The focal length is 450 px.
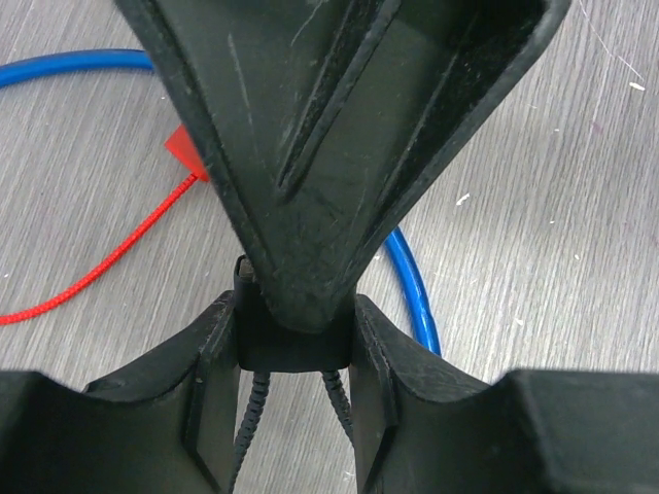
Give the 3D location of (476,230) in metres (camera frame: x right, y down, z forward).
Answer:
(0.085, -0.010, 0.265)

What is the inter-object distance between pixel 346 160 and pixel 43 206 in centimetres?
27.2

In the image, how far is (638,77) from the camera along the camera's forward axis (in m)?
0.277

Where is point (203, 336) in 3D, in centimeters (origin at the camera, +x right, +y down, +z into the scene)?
(-2.9, 2.1, 10.1)

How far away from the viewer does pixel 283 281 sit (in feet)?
0.309

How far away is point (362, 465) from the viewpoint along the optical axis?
103 millimetres

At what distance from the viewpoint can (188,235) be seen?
27.2 centimetres

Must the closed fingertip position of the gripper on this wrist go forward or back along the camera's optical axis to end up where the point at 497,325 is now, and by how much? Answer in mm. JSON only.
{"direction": "forward", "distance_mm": 106}

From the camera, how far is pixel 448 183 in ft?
0.886

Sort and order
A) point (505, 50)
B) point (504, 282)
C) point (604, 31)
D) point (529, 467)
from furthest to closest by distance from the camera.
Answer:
1. point (604, 31)
2. point (504, 282)
3. point (505, 50)
4. point (529, 467)

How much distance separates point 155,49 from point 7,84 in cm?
31.8

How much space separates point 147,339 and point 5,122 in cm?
18.4

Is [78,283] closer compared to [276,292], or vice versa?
[276,292]

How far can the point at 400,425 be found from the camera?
66mm

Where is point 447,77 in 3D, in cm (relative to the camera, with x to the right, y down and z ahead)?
(2.1, -3.1, 8.2)

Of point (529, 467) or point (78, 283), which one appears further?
point (78, 283)

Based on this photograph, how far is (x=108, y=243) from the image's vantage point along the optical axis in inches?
10.74

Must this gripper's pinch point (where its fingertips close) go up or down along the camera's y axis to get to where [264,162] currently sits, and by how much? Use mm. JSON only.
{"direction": "up", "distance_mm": 34}

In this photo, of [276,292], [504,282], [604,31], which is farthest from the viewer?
[604,31]

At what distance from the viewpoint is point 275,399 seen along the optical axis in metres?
0.252

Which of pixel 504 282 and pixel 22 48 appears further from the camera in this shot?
pixel 22 48

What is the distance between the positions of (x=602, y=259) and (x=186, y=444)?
0.852 ft

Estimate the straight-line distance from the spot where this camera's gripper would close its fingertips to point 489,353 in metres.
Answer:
0.151

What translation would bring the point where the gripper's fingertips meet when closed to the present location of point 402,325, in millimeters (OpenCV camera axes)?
(54, 26, 108)

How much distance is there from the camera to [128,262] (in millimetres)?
270

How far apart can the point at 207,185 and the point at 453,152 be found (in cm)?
22.0
